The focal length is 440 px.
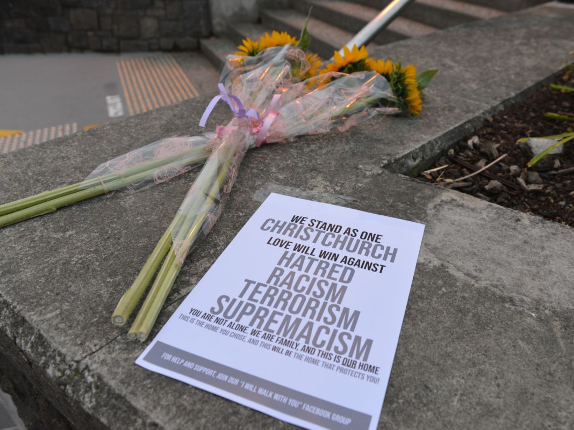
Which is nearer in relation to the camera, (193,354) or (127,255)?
(193,354)

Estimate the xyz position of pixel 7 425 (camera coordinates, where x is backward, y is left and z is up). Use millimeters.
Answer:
(-1443, 901, -679)

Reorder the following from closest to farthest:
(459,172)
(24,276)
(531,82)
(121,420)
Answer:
(121,420), (24,276), (459,172), (531,82)

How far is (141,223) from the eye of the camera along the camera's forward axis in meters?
1.22

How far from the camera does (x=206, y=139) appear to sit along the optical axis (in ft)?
4.74

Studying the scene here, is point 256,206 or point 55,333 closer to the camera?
point 55,333

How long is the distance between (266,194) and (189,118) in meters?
0.60

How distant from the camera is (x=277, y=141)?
157cm

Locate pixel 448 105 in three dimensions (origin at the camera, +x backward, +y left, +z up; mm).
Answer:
(-1863, -689, 468)

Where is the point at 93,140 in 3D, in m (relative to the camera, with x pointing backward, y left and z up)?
(-1.59, 0.69, 0.27)

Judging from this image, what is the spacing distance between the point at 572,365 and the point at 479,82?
61.4 inches

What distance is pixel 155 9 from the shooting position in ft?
13.9

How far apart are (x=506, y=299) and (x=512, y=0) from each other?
122 inches

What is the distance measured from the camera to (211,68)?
413 cm

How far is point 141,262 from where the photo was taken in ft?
3.58

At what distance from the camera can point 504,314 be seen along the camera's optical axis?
0.97 m

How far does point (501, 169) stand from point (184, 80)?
298cm

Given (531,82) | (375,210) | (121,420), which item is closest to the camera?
(121,420)

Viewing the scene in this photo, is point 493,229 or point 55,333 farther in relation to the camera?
point 493,229

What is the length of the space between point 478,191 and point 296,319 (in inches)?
37.9

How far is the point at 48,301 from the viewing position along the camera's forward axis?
3.26ft

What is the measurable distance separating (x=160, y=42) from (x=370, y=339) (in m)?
4.25

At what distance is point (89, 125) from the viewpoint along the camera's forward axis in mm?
3085
